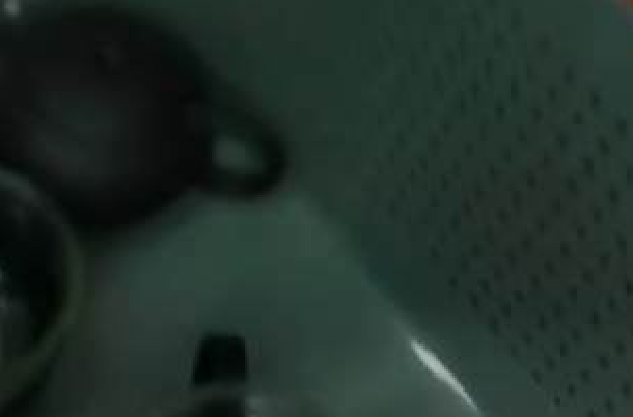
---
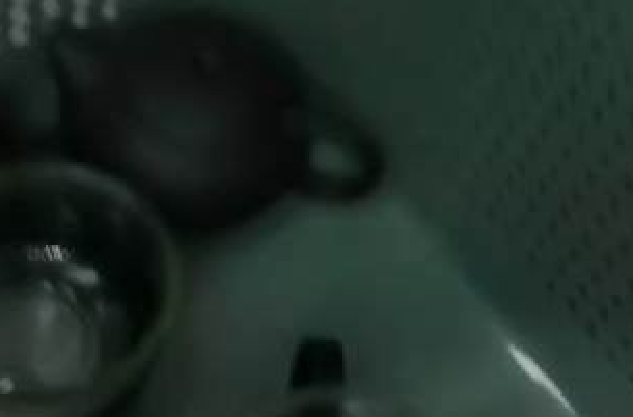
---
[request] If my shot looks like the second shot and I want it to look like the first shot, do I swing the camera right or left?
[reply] right
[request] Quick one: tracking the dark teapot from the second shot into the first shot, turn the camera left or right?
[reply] left
